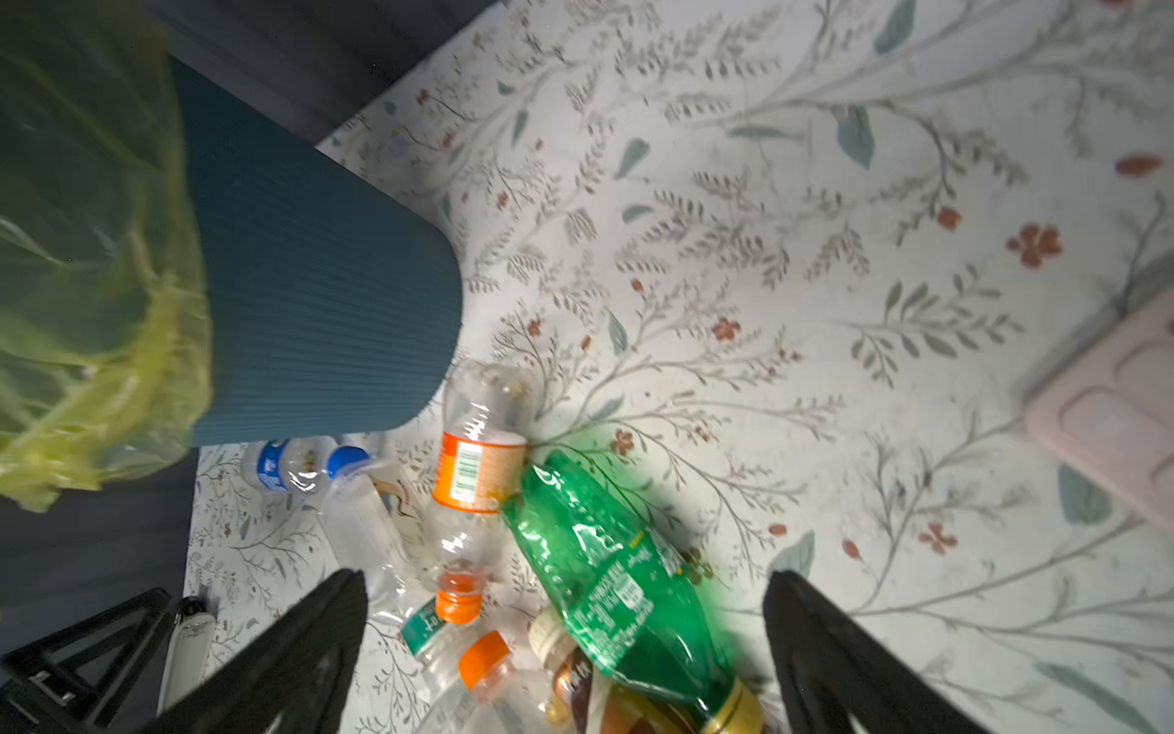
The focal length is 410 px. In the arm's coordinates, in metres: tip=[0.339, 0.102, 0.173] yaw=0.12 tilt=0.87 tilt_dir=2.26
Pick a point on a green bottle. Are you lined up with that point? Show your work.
Green bottle: at (621, 592)
Spot straight below the gripper: (717, 516)
Offset right in the image ≈ -0.042 m
Offset up in the image ≈ -0.033 m
Image right, in the arm's axes = (cos(yaw), sin(yaw)) = (cos(0.12), sin(0.12)) = (0.993, 0.120)
Image up, in the arm's axes = (-sin(yaw), cos(yaw)) = (-0.120, 0.993)
Move = offset right × image right + offset up × image up = -0.042 × (0.993, 0.120) + (-0.033) × (-0.120, 0.993) = (-0.038, -0.038) m
Goal = tip + move = (0.339, 0.102) + (-0.038, -0.038) = (0.301, 0.064) m
Length of the move = √((-0.038)² + (-0.038)²) = 0.054 m
Lined up (within 0.02 m)? 0.054 ≥ 0.02, so no
